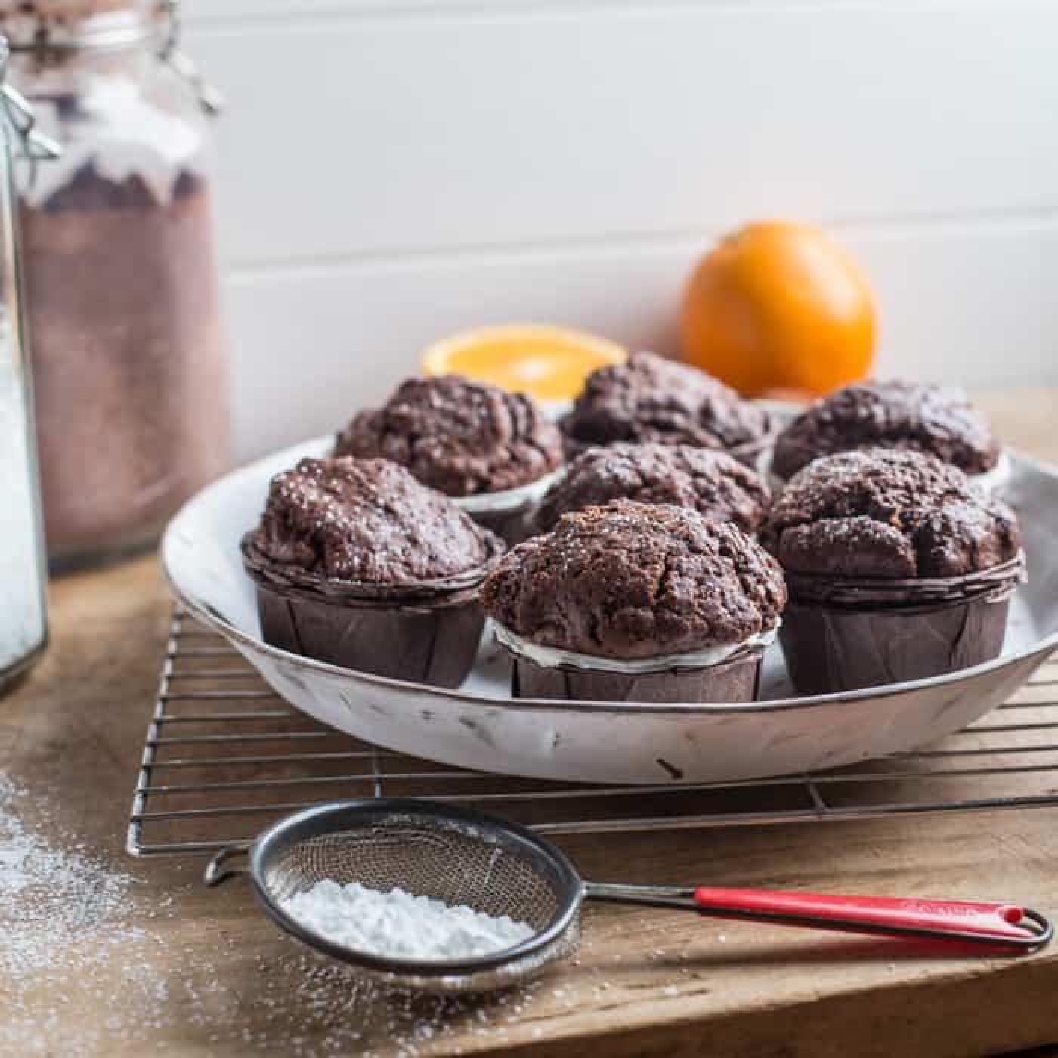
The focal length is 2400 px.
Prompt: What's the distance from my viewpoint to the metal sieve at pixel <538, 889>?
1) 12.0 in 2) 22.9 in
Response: 2

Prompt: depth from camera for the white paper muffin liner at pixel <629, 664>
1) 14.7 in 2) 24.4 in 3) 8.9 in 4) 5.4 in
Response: 2

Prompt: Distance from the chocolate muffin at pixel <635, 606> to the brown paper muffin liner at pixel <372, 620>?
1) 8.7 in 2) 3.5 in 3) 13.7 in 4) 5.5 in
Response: 2

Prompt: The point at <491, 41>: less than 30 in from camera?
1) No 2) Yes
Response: 1

